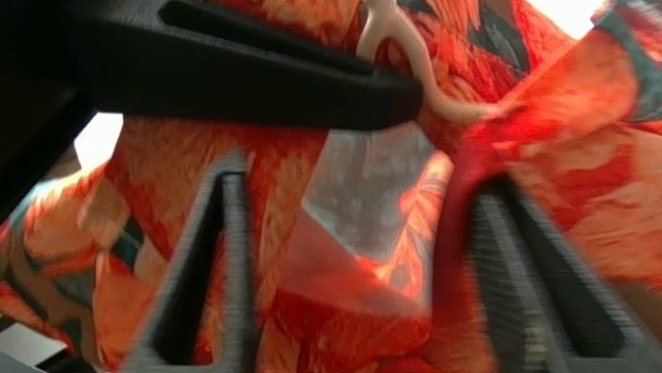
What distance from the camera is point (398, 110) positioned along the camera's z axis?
12.5 centimetres

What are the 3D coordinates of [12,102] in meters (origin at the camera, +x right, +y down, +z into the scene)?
(-0.065, -0.017, 0.125)

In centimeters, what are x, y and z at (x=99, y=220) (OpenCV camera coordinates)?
(-5.9, 0.9, 15.8)

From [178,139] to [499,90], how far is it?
7.3 cm

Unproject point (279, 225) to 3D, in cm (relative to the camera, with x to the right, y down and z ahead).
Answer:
(-1.2, 0.9, 14.0)

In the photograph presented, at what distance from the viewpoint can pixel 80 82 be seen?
137 mm

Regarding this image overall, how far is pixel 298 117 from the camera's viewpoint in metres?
0.13

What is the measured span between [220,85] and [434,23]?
1.83 inches

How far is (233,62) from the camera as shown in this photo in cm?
12.3

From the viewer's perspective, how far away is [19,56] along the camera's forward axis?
0.12 meters

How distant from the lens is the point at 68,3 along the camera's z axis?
0.408ft

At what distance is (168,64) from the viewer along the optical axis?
0.409 ft

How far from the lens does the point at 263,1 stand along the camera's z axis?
0.13m

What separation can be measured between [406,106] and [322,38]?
0.02 m

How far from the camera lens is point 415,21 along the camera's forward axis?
130 millimetres
